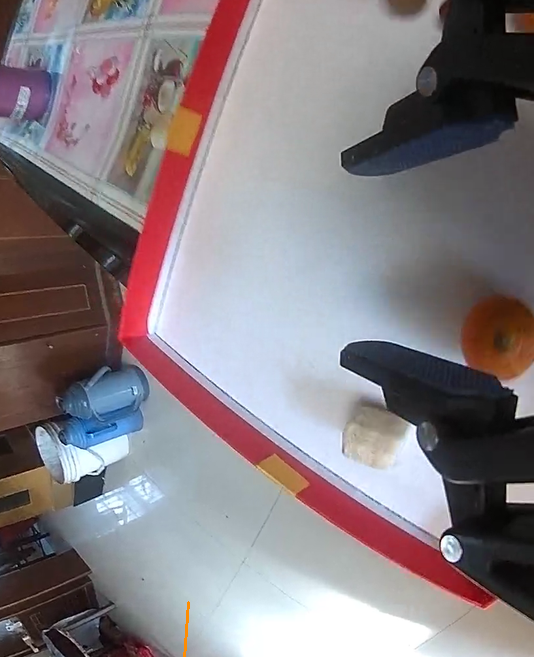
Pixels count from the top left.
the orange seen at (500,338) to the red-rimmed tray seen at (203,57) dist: 197 mm
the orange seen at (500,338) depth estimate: 121 mm
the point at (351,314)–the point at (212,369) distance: 94 mm
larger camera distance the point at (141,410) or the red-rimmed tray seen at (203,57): The point at (141,410)
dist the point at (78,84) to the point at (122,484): 2013 mm
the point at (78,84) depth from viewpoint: 309 mm
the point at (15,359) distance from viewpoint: 1236 mm
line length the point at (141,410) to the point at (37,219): 887 mm
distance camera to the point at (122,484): 1920 mm
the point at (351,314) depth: 181 mm
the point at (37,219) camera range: 1211 mm
